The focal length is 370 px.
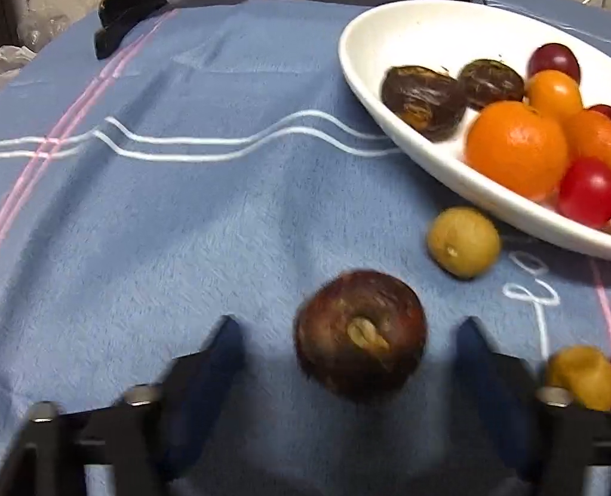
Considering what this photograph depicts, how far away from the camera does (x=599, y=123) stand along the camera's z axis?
0.122 meters

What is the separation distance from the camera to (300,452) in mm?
100

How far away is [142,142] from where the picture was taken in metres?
0.185

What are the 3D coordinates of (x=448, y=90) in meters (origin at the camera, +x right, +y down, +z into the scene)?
(0.064, -0.072, 0.148)

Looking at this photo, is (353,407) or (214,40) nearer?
(353,407)

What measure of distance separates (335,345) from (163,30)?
0.329 m

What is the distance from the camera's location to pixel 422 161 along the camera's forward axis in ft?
0.421

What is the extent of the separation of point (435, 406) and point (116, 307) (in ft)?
0.394

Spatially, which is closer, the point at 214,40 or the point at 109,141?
the point at 109,141

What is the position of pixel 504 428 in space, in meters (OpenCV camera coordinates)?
(0.045, 0.044, 0.070)

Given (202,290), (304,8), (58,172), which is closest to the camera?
(202,290)

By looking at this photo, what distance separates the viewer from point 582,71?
20.7 centimetres

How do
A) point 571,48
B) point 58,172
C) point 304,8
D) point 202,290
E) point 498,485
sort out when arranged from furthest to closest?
point 304,8 > point 571,48 > point 58,172 > point 202,290 > point 498,485

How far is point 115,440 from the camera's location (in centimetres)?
6.0

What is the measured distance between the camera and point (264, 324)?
12.3cm

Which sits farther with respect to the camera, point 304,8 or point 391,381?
point 304,8

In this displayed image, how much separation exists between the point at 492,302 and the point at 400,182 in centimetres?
6.6

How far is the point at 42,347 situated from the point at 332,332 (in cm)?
11.7

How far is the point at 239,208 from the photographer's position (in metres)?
0.149

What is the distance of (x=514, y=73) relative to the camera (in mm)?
170

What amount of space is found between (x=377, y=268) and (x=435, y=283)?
0.074 ft

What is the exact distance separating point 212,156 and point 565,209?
6.49 inches

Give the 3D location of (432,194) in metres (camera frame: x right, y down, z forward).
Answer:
(0.055, -0.023, 0.152)
